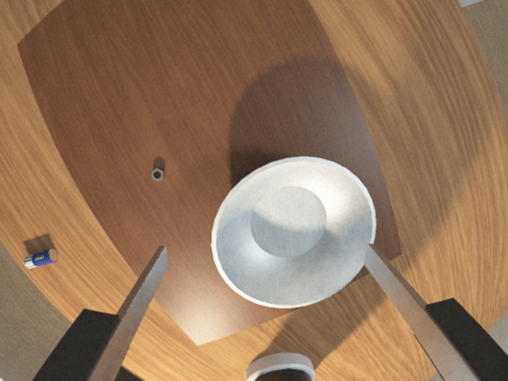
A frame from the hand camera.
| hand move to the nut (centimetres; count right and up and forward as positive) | [-8, +2, +9] |
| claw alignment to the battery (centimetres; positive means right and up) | [-23, -6] |
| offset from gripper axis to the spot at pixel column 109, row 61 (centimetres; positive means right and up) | [-12, +12] |
